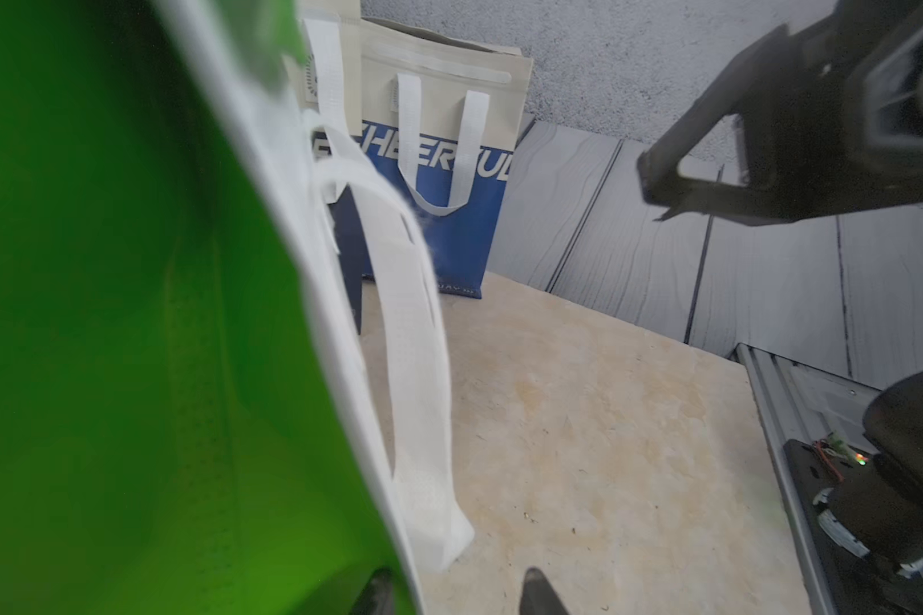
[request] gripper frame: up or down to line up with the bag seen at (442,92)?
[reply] up
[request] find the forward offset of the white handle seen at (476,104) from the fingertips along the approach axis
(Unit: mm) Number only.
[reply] 421
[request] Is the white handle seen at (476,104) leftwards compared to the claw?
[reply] No
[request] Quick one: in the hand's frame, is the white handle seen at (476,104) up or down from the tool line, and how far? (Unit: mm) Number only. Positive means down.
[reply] -129
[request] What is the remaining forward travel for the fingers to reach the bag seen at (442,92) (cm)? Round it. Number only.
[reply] 42
